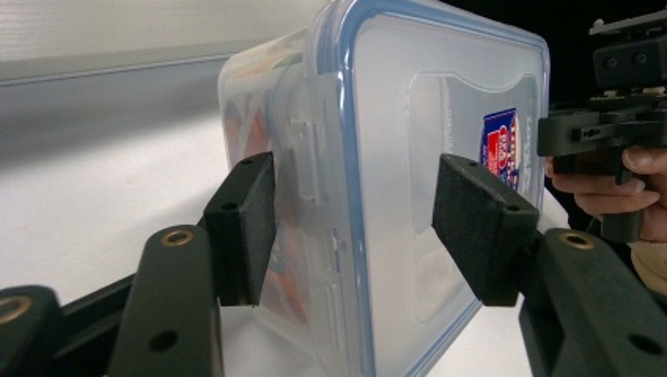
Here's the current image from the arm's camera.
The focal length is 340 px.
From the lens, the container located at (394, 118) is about 10.8 cm away.
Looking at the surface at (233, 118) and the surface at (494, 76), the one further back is the surface at (494, 76).
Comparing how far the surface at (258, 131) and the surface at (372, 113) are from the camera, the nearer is the surface at (372, 113).
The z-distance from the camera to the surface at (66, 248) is 12.6 cm.
